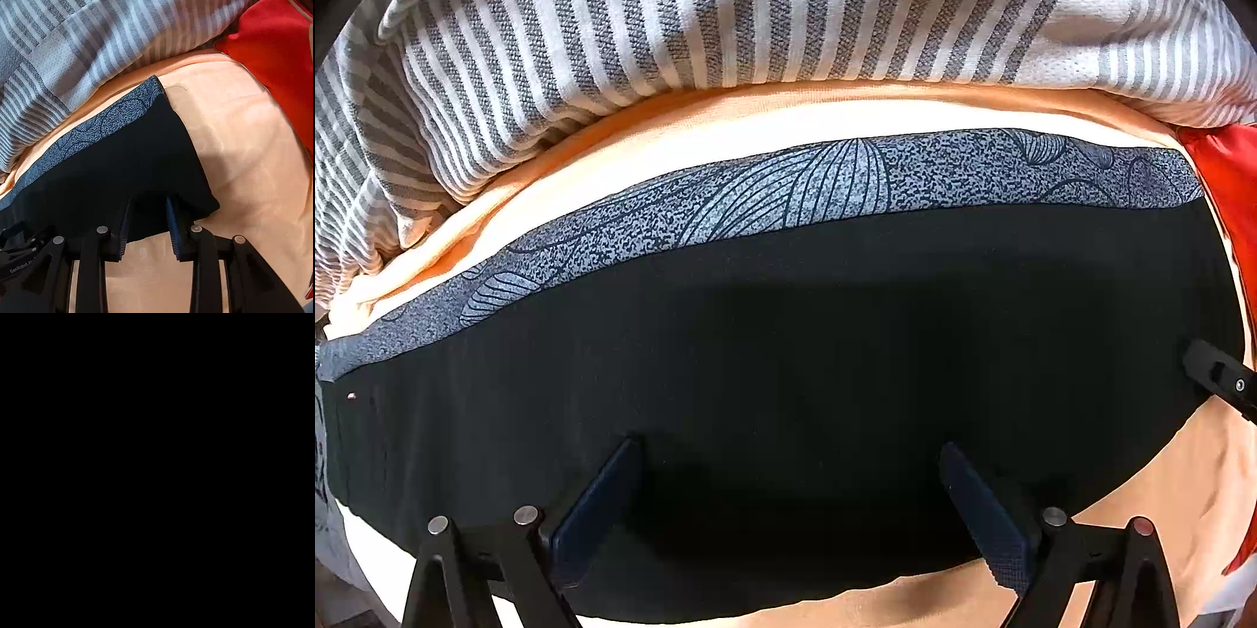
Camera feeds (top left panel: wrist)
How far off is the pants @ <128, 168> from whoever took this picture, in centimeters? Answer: 15.5cm.
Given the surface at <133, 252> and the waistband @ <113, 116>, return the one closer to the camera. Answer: The surface at <133, 252>.
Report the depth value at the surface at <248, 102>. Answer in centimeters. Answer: 14.2cm.
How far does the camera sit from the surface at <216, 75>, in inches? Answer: 6.3in.
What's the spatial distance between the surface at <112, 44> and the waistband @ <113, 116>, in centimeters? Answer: 9.6cm.
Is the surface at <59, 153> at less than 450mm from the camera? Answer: Yes.
